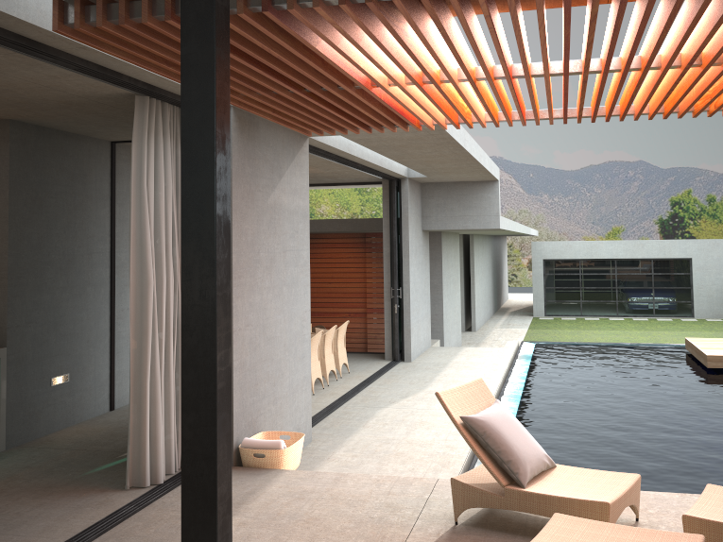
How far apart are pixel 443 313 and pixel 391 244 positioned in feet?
14.9

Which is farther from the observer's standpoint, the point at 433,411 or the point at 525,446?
the point at 433,411

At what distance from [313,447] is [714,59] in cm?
579

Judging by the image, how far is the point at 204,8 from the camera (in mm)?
2624

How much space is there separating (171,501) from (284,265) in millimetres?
2791

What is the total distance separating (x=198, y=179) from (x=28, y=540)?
3.55 metres

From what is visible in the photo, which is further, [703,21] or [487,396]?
[487,396]

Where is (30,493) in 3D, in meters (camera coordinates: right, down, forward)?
(-2.41, 1.61, 6.19)

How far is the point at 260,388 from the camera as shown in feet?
24.8

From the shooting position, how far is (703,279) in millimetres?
29951

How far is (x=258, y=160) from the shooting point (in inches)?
295

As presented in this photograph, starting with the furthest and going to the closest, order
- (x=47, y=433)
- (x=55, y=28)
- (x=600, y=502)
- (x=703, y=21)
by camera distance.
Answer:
(x=47, y=433) > (x=600, y=502) > (x=703, y=21) > (x=55, y=28)

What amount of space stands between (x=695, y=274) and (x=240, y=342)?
86.2 feet

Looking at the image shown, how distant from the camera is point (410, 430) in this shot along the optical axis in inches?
379

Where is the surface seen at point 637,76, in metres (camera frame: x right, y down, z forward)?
(1.72, -1.21, 5.17)

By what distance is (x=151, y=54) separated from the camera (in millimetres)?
4264

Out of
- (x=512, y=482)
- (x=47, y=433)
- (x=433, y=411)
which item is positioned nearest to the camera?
(x=512, y=482)

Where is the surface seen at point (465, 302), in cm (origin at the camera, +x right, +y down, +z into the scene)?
(323, 96, 2638)

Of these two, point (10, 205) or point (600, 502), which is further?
point (10, 205)

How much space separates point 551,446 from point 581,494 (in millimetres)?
3734

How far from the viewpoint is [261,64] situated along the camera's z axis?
4.60 m

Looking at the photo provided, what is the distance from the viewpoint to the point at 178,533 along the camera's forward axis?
212 inches

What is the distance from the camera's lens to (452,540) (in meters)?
5.25
